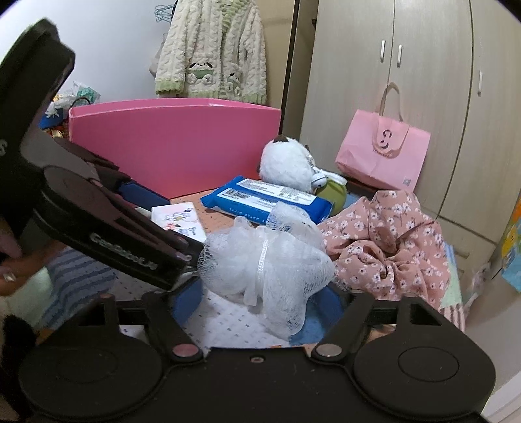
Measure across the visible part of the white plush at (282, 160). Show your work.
Actual span: about 6.5 cm
Edge pixels: (261, 155), (313, 168)
Span in pixels = sqrt((313 - 261)^2 + (168 - 155)^2) = 54 px
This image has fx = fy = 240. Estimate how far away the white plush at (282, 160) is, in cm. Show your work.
Distance from the camera = focal length * actual span / span in pixels = 240 * 6.5 / 54 = 28.9 cm
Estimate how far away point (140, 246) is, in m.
0.095
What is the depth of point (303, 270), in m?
0.110
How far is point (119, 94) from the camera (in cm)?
113.2
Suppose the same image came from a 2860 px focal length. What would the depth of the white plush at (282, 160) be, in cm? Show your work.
Distance from the camera = focal length * actual span / span in pixels = 2860 * 6.5 / 54 = 344.3 cm
